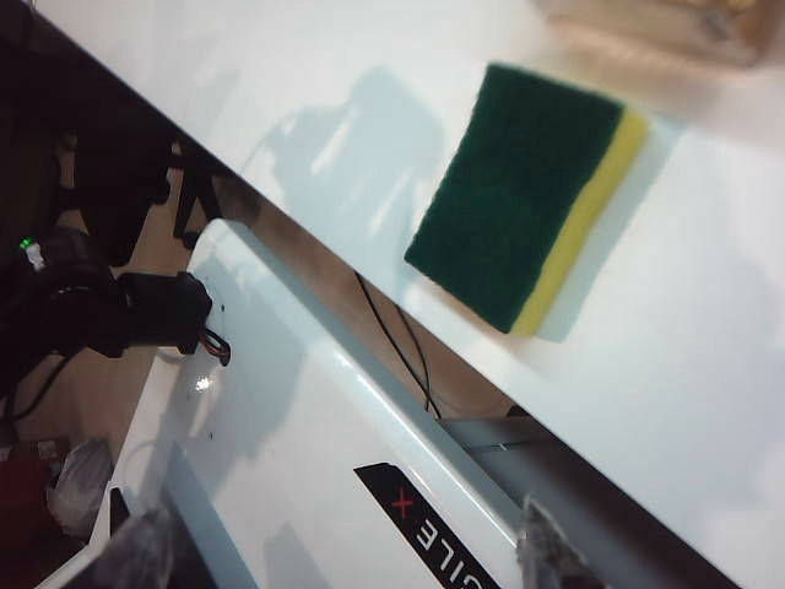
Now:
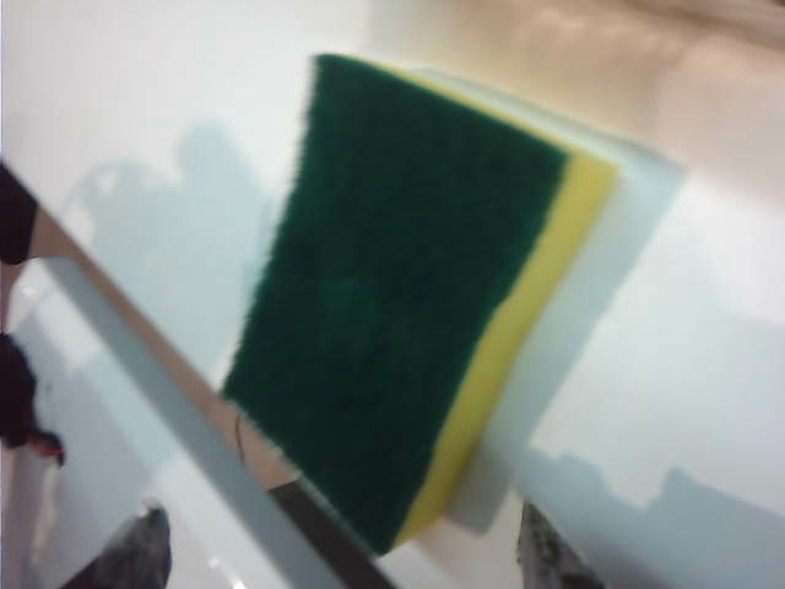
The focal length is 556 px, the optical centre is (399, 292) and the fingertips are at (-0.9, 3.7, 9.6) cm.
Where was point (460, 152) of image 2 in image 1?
[567, 108]
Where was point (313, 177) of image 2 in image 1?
[479, 128]
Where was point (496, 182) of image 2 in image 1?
[586, 120]
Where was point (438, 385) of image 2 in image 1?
[548, 229]
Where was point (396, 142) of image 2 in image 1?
[531, 106]
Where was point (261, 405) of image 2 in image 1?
[431, 262]
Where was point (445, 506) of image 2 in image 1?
[538, 326]
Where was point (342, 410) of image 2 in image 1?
[486, 256]
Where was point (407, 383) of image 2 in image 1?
[529, 233]
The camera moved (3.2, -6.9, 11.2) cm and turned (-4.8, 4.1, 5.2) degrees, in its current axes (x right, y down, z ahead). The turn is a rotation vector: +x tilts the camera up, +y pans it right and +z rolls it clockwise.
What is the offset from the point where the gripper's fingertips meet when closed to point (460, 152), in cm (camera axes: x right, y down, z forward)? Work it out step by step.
Match in image 1: (567, 108)
Lens distortion: small
Without the rotation = (567, 108) rotated by (4.8, -4.1, -5.2) degrees = (510, 46)
Shift in y = 46 − 152 = -106 px
Pixels from centre = 46 − 292 = -246 px
Depth = (focal length × move down − pixels from centre × move ahead) / shift = (556 × (-6.9) − (-246) × 11.2) / (-106) = (-3836.4 − (-2755.2)) / (-106) = -1081.2 / (-106) = 10.2 cm
Right of the camera = (x − centre x) × depth / focal length = (460 − 399) × 10.2 / 556 = 1.1 cm
Down from the camera = (y − centre y) × depth / focal length = (152 − 292) × 10.2 / 556 = -2.6 cm
Offset = (right, down, depth) − fingertips = (1.1, -2.6, 10.2) − (-0.9, 3.7, 9.6) = (2.0, -6.3, 0.6) cm
Between the fingers? no
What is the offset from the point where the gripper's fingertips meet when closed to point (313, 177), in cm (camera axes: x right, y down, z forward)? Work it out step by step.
Match in image 1: (479, 128)
Lens distortion: small
Without the rotation = (479, 128) rotated by (4.8, -4.1, -5.2) degrees = (423, 72)
Shift in x = 423 − 313 = 110 px
Pixels from centre = 423 − 399 = 24 px
Depth = (focal length × move right − pixels from centre × move ahead) / shift = (556 × 3.2 − 24 × 11.2) / 110 = (1779.2 − 268.8) / 110 = 1510.4 / 110 = 13.7 cm
Right of the camera = (x − centre x) × depth / focal length = (313 − 399) × 13.7 / 556 = -2.1 cm
Down from the camera = (y − centre y) × depth / focal length = (177 − 292) × 13.7 / 556 = -2.8 cm
Offset = (right, down, depth) − fingertips = (-2.1, -2.8, 13.7) − (-0.9, 3.7, 9.6) = (-1.2, -6.5, 4.1) cm
Between the fingers? no
